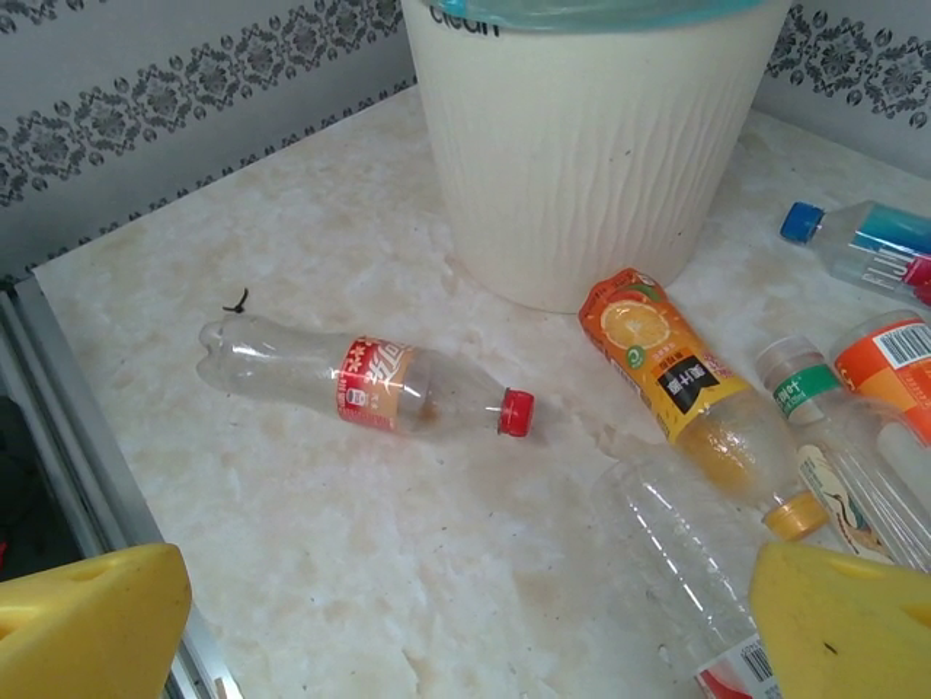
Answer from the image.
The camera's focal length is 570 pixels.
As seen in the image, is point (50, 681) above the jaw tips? No.
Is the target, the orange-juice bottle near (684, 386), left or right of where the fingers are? The orange-juice bottle near (684, 386) lies to the gripper's right.
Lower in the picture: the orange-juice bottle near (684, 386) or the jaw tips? In the picture, the jaw tips appear lower than the orange-juice bottle near (684, 386).
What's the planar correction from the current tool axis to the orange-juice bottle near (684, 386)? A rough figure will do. To line the gripper up with the orange-juice bottle near (684, 386) in its own frame, it should move 136 mm to the right and 99 mm down.
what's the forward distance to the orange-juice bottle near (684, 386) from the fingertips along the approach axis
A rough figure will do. Measured along the approach axis, the fingertips are short of the orange-juice bottle near (684, 386) by 241 mm.
